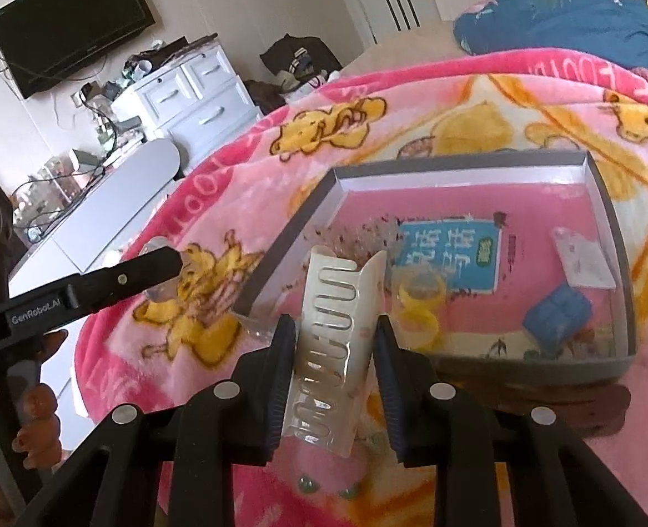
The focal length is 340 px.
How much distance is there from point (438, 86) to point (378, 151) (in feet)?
0.65

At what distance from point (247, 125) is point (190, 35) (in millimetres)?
737

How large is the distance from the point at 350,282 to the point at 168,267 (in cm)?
11.8

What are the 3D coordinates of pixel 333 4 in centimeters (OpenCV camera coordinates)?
(7.1, -242.2, 252.8)

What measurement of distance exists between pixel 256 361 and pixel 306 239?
0.922ft

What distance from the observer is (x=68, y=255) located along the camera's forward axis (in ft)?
3.00

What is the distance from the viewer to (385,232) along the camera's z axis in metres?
0.29

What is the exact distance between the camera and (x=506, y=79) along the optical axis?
42.7 centimetres

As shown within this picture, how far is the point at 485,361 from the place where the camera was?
17.1 cm

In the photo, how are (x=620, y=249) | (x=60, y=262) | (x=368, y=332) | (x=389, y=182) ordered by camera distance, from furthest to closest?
(x=60, y=262) → (x=389, y=182) → (x=620, y=249) → (x=368, y=332)

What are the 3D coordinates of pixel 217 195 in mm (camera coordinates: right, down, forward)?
(-185, -116, 564)

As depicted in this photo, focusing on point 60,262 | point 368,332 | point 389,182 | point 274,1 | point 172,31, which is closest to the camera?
point 368,332

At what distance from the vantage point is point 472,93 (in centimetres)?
47.7

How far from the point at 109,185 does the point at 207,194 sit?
742 millimetres

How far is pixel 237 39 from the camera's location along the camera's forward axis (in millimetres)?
1797

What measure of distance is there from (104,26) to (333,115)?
4.577 ft

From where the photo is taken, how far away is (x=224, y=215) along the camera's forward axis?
51.1 centimetres

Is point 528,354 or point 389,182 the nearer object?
point 528,354

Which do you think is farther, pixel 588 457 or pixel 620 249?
pixel 620 249

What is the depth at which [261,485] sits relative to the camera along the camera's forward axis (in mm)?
197

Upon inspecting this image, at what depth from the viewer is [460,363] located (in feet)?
0.60

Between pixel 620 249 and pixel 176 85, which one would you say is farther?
pixel 176 85

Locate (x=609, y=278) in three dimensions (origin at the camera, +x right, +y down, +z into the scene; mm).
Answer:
(200, 15, 178)
